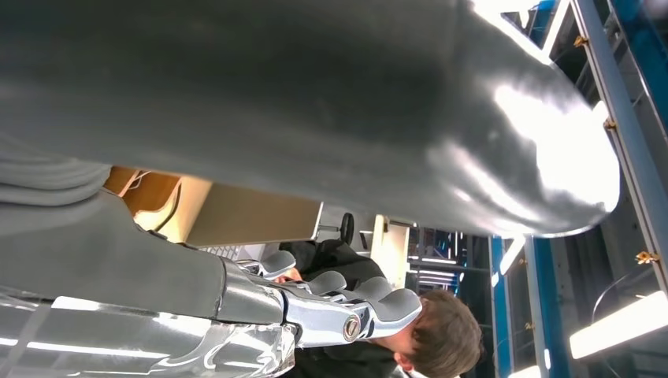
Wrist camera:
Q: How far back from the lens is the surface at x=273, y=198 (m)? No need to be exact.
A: 0.48
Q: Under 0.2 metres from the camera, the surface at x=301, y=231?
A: no
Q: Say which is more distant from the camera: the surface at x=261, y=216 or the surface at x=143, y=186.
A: surface at x=261, y=216
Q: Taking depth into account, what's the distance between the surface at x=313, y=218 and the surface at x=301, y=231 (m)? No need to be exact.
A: 0.02
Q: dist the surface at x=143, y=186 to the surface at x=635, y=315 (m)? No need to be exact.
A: 2.85
